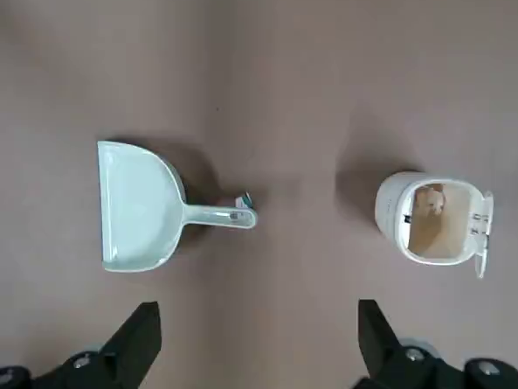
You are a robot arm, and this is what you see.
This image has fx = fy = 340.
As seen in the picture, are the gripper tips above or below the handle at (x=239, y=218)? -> below
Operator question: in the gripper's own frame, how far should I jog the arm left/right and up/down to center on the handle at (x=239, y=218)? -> left: 6.1 cm; down: 4.9 cm
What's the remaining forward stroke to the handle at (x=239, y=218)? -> 40.5 cm
